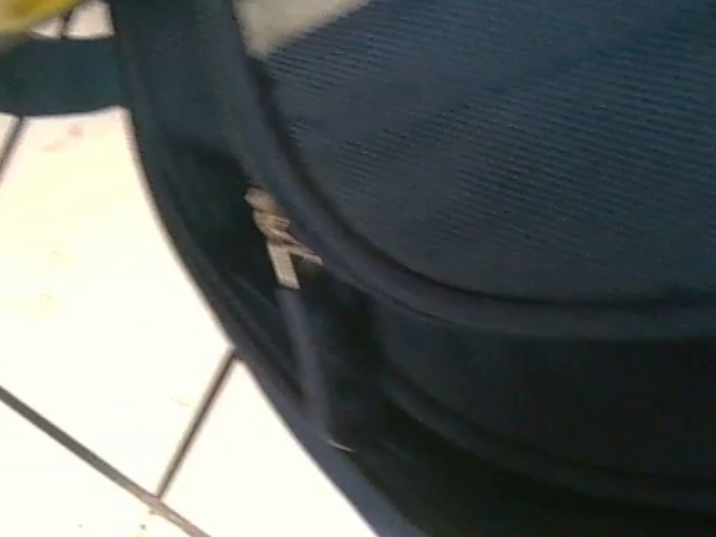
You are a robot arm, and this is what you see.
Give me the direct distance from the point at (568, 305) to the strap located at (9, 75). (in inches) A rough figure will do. 8in.
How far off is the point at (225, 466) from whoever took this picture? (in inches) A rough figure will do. 7in.
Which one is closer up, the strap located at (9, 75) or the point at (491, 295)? The point at (491, 295).
